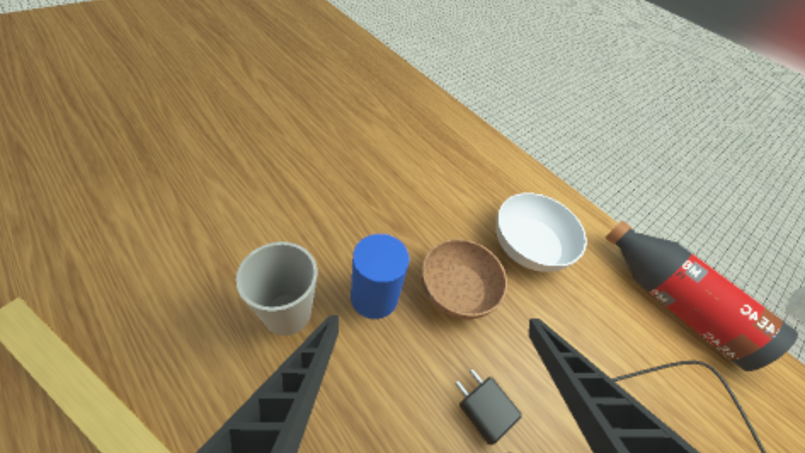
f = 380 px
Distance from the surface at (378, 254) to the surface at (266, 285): 116mm
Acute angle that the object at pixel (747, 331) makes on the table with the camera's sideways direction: 50°
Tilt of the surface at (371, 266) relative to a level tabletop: 1°
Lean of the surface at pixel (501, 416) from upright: 90°
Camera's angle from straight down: 37°
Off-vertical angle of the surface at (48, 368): 90°
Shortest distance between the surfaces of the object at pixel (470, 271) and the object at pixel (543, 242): 21mm
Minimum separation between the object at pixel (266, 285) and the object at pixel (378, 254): 32mm
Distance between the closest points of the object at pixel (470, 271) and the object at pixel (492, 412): 46mm
